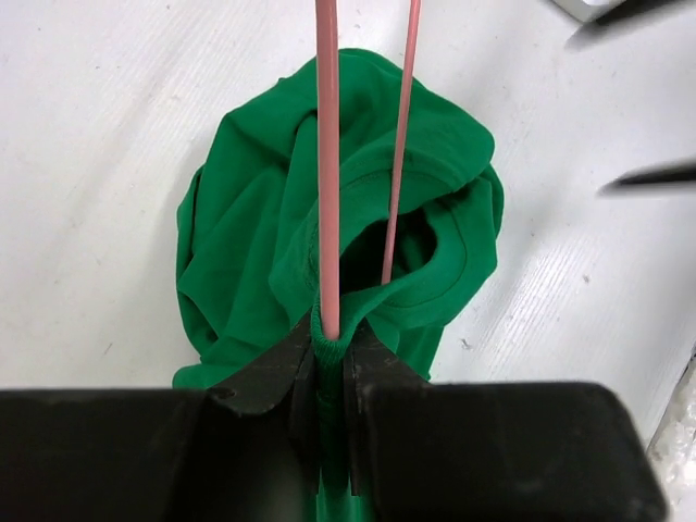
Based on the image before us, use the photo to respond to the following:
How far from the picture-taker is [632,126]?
1.242 feet

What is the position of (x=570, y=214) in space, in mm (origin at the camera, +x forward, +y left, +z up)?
(367, -190, 45)

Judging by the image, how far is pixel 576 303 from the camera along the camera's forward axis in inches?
14.22

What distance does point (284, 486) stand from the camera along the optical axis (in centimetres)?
6.5

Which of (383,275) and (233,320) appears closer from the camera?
(383,275)

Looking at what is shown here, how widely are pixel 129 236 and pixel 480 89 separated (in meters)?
0.317

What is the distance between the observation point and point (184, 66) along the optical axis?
347mm

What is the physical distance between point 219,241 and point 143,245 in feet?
0.351

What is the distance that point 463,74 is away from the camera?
14.50 inches

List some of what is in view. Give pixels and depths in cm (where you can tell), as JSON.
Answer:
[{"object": "hanger", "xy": [326, 163]}, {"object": "t-shirt", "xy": [250, 216], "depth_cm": 26.7}]

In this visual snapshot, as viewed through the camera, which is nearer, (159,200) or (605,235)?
(159,200)

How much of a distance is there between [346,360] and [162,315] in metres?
0.279

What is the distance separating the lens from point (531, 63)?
0.375m

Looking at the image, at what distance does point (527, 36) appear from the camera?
14.84 inches

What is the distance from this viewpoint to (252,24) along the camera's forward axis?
0.355 metres

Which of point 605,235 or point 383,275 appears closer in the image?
point 383,275

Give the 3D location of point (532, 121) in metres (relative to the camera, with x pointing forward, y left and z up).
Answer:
(0.371, -0.159, 0.128)

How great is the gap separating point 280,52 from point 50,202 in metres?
0.220
